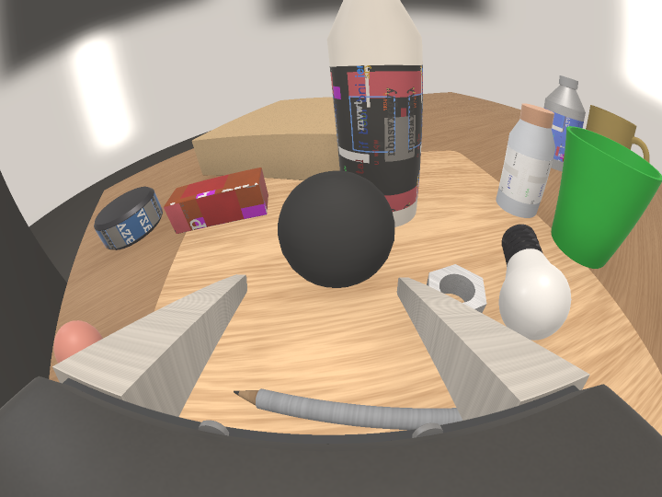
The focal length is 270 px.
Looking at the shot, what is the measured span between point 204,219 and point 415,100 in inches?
7.85

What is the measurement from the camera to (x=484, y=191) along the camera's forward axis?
0.238 metres

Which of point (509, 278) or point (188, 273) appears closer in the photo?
point (509, 278)

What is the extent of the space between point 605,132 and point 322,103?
41.5cm

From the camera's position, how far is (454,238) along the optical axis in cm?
18.8

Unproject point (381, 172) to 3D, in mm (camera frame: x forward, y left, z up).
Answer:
(175, -34, 51)

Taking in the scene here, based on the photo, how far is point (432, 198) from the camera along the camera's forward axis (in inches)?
9.22

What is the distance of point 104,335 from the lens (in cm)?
14.5

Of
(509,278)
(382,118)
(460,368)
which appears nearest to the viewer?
(460,368)

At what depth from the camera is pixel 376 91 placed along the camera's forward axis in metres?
0.140

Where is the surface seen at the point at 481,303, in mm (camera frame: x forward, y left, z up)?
(122, -77, -28)

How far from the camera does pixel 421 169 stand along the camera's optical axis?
0.927 ft

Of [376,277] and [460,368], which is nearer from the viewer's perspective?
[460,368]

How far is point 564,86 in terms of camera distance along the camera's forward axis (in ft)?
0.724

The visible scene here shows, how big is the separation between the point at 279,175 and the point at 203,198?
101mm

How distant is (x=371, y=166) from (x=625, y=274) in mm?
245

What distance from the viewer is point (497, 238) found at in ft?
0.600

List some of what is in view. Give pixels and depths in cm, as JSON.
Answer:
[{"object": "bulb", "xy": [531, 287], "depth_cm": 10.0}, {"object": "pen", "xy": [348, 411], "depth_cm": 9.7}, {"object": "ball", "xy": [336, 229], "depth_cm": 12.1}, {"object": "nut", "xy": [460, 285], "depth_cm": 14.3}, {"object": "bottle", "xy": [379, 98], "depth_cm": 14.3}, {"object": "box", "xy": [218, 201], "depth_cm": 22.0}]
